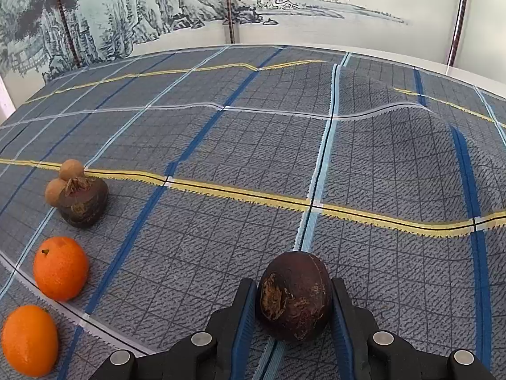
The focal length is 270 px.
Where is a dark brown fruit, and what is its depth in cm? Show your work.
Position in the image: (295, 297)
Edges: (257, 296), (331, 296)
Size in pixels = 331 - 257 = 74 px
Physical size: about 2.9 cm
Distance from the camera = focal length * physical size / size in pixels = 270 * 2.9 / 74 = 10.6 cm
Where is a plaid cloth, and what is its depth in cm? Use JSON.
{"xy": [378, 163], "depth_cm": 18.9}
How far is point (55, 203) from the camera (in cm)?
15.7
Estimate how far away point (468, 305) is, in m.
0.114
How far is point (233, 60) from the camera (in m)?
0.344
